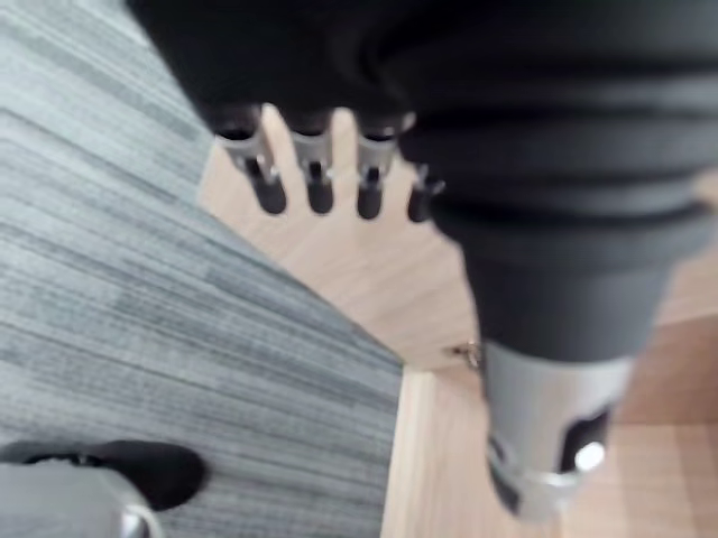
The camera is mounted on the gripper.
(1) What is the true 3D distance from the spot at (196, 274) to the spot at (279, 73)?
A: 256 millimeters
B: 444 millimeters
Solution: B
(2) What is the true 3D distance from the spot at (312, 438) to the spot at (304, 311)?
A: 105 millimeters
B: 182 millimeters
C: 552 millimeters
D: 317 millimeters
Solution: B
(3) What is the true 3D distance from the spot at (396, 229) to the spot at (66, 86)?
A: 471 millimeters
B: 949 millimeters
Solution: A
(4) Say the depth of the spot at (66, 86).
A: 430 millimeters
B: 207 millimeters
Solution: A
